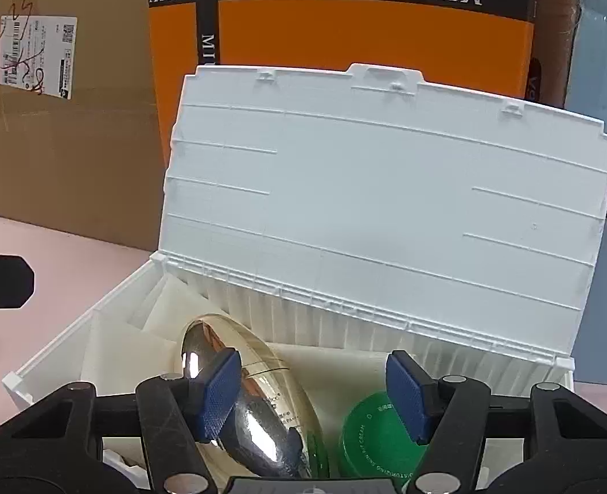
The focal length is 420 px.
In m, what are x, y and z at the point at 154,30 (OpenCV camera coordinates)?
(-0.087, -0.127, 0.218)

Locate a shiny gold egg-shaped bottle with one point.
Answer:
(255, 402)

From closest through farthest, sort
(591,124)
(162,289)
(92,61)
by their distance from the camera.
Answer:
(591,124), (162,289), (92,61)

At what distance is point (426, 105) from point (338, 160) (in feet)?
0.148

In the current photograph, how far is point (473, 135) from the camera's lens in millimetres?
162

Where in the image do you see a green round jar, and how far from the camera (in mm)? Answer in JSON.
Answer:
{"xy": [370, 443], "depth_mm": 154}

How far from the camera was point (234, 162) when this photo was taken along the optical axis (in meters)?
0.202

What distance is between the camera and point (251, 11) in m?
0.189

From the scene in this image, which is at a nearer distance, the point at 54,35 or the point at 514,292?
the point at 514,292

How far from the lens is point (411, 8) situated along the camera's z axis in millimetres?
159

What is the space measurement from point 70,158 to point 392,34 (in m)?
0.332

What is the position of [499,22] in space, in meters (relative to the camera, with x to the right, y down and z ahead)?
(0.081, -0.094, 0.147)

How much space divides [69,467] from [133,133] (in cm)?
32.0

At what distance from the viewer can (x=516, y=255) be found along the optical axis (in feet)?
0.524

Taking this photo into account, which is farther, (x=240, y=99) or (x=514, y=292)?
(x=240, y=99)

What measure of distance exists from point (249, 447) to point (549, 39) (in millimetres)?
237

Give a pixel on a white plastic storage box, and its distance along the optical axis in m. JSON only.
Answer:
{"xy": [60, 351], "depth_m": 0.160}

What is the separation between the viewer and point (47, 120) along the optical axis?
352 millimetres

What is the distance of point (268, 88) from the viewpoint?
0.192 m

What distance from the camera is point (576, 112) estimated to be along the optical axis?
179mm
